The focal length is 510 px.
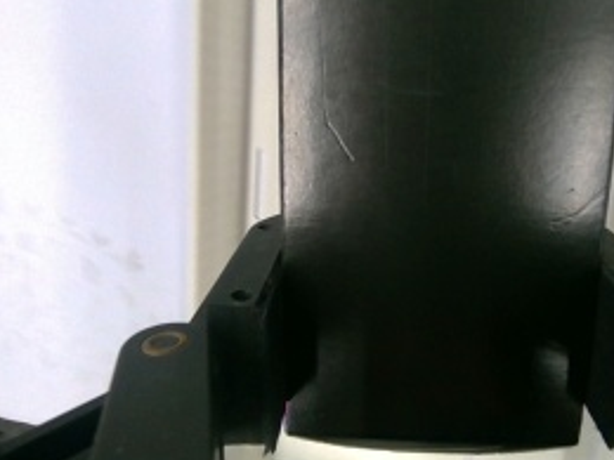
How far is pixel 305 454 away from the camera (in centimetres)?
28.5

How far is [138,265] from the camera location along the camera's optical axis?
0.292 metres

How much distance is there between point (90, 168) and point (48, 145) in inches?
1.09

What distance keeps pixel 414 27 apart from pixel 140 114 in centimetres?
22.2

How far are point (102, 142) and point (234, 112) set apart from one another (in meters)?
0.082

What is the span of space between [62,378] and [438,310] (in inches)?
12.29

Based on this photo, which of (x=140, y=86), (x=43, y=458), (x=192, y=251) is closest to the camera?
(x=43, y=458)

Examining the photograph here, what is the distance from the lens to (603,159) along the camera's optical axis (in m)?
0.072

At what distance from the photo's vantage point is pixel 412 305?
8.0cm

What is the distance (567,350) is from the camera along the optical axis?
0.253ft

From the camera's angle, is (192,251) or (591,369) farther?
(192,251)

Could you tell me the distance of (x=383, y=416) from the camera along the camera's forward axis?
85 millimetres

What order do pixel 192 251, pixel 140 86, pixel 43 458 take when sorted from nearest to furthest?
pixel 43 458, pixel 192 251, pixel 140 86

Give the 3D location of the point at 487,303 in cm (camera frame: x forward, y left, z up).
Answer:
(7.8, -2.8, -1.2)

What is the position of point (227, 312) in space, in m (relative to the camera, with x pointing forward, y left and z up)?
(0.073, 0.011, -0.011)

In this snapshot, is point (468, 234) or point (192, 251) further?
point (192, 251)

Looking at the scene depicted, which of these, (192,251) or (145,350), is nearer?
(145,350)

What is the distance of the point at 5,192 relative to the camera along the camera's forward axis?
0.310 metres

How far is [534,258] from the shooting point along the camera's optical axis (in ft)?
0.249

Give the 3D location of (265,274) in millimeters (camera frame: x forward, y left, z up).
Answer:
(81, 6, -7)

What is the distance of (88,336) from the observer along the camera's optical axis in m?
0.316

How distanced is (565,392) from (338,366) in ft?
0.121
